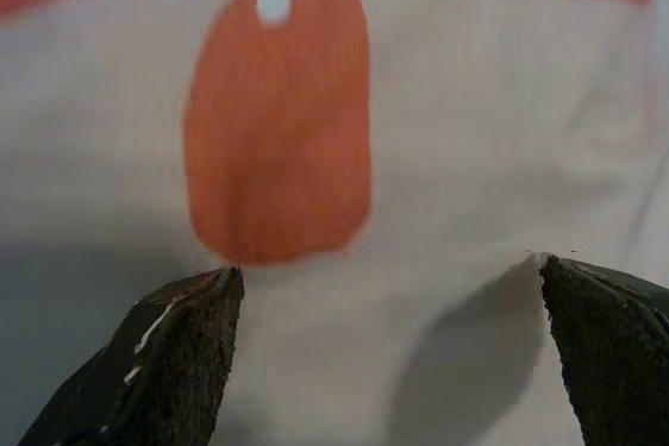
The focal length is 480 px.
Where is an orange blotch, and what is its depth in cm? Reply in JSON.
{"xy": [277, 111], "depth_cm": 9.4}
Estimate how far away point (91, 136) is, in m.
0.09
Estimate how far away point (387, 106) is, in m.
0.10
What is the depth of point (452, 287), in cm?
11.3
